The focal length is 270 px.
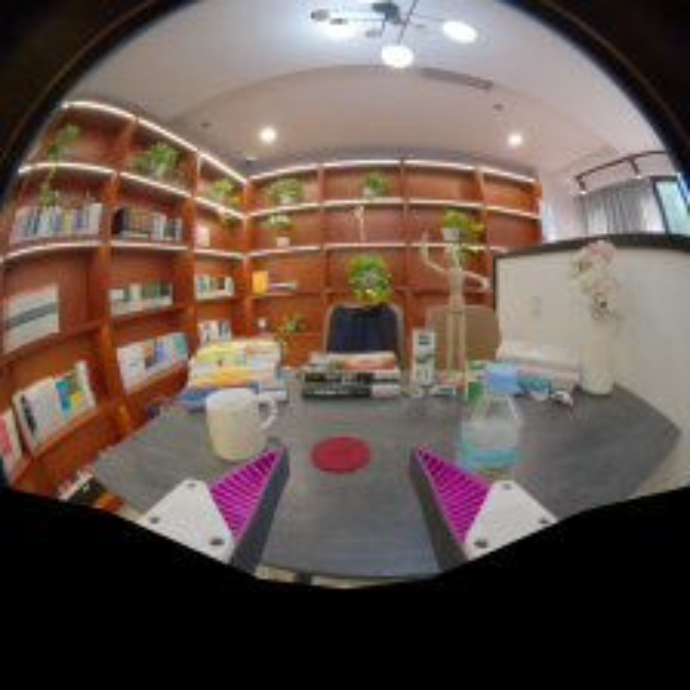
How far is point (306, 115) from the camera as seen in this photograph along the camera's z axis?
1.502 m

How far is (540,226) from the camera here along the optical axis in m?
2.021

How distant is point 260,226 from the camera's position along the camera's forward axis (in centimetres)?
252.3

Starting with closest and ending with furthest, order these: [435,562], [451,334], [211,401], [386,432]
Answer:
[435,562]
[211,401]
[386,432]
[451,334]

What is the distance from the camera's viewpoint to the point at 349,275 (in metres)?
2.401

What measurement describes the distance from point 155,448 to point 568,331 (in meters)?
1.190

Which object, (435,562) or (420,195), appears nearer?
(435,562)

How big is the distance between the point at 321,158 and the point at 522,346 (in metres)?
2.487

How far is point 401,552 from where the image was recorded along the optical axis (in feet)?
0.632

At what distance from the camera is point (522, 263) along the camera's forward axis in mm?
1029

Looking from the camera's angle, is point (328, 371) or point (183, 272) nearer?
point (328, 371)

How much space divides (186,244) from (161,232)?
22.1 centimetres

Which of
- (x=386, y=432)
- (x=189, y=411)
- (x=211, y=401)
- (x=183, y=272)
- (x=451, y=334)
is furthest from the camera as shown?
(x=183, y=272)

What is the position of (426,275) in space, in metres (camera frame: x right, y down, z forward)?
(0.759, -0.644, 2.428)

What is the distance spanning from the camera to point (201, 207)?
190.5 cm

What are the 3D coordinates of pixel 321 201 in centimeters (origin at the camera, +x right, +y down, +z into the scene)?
(-22.9, -130.8, 223.7)

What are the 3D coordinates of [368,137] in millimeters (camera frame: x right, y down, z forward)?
(192, -1851, 1875)

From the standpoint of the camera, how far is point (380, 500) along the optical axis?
10.82 inches

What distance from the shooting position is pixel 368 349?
119.1 cm

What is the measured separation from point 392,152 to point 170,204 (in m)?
2.037

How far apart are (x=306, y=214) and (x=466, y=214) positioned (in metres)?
1.603

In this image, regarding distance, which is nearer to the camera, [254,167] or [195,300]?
[195,300]

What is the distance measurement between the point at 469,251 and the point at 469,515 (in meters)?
2.689
